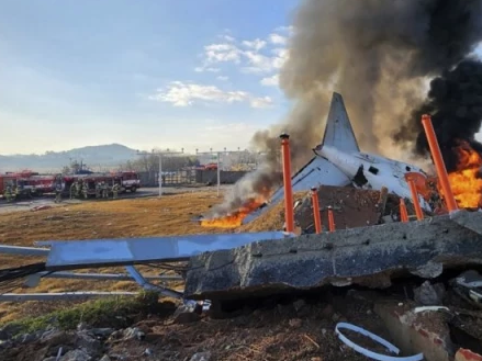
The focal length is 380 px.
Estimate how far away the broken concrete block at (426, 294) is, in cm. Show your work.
Endpoints: (413, 294), (442, 294)
Real size: about 21.4 cm
Apparent size = 442 - 413 = 29 px
Depth = focal length * real size / apparent size = 380 * 21.4 / 29 = 280.4 cm
